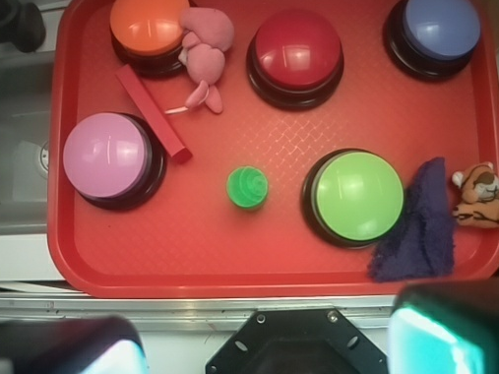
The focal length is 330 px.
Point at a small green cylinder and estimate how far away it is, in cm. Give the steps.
Location: (247, 188)
Opposite edges: (247, 166), (247, 209)
Apparent size = 209 − 166 = 43 px
Real size ≈ 3.1 cm
Distance = focal length × real size ÷ apparent size = 330 × 3.1 ÷ 43 = 23.8 cm
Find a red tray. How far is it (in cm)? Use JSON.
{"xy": [266, 260], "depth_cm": 29.1}
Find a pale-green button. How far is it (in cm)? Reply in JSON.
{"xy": [358, 197], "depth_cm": 25.6}
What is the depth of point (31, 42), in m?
0.301
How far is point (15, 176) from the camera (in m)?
0.308
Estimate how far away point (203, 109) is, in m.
0.294
